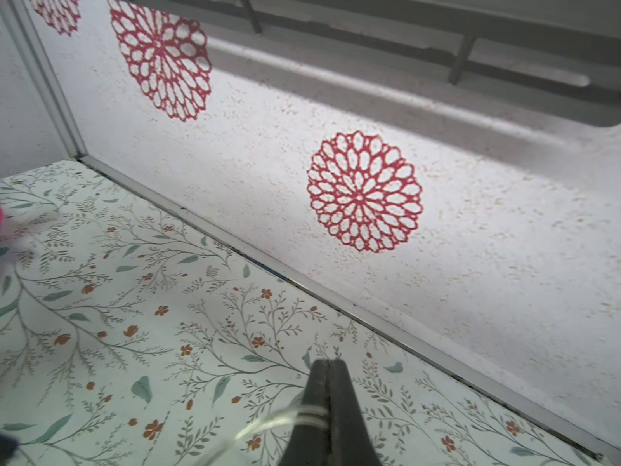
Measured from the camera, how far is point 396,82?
26.3 centimetres

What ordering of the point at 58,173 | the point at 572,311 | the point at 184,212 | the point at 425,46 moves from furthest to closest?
the point at 58,173 → the point at 184,212 → the point at 572,311 → the point at 425,46

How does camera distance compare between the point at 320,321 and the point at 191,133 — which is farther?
the point at 191,133

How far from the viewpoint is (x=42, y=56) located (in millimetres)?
581

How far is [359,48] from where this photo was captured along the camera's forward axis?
0.570ft

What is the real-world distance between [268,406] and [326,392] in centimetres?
28.3

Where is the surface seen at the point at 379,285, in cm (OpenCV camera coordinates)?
(11.3, 7.9, 41.7)

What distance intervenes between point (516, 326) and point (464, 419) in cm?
12.9

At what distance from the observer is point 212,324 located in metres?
0.39

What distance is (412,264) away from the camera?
363 mm

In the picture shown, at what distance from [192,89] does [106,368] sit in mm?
376

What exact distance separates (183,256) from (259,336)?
0.664 ft

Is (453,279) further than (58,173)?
No

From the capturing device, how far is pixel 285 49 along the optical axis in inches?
12.19

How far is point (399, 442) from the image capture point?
11.64 inches

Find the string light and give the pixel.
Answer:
[274, 421]

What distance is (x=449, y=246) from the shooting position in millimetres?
320

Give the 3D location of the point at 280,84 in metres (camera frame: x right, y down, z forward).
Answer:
(-0.038, -0.179, 0.336)
